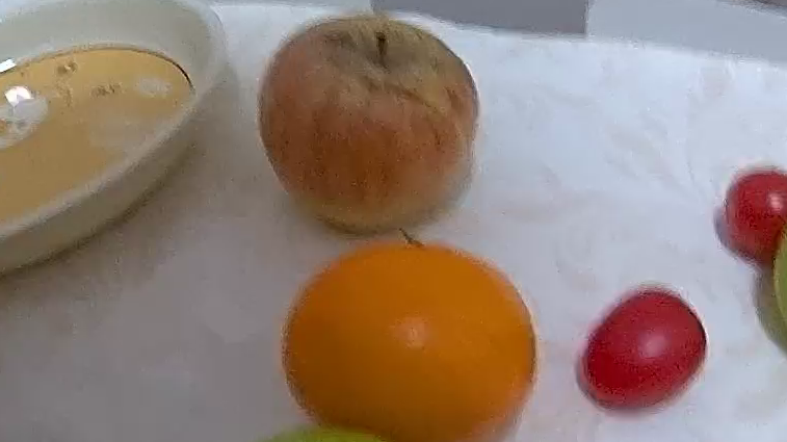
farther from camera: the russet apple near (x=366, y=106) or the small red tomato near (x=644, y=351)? the russet apple
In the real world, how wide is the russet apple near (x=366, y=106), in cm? 6.7 centimetres
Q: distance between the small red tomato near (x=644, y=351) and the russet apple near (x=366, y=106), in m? 0.102 metres
